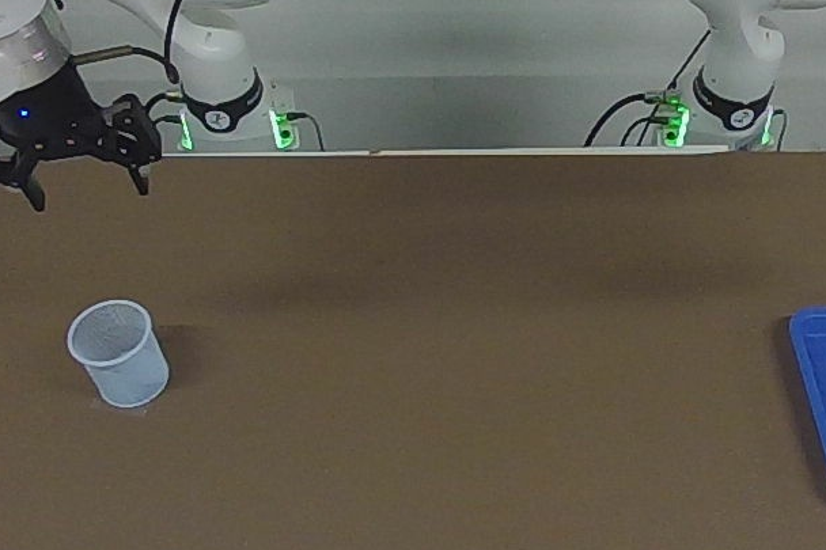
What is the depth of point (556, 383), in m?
1.02
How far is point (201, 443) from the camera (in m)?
0.97
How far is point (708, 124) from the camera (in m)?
1.35
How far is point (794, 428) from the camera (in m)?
0.98
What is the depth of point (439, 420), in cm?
98.9
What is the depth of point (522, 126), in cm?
204.3
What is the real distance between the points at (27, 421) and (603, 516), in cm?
67.5
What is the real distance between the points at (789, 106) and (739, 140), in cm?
77.2
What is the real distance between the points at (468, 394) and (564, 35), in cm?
111.2
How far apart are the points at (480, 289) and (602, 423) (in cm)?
24.5
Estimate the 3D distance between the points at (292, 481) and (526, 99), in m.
1.27
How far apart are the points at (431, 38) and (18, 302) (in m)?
1.07
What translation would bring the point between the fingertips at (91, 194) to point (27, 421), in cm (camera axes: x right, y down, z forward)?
-17.0, 23.6, 20.1
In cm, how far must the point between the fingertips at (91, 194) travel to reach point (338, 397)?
36.5
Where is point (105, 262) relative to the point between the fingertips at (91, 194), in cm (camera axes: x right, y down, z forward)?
-14.3, 4.2, 34.0
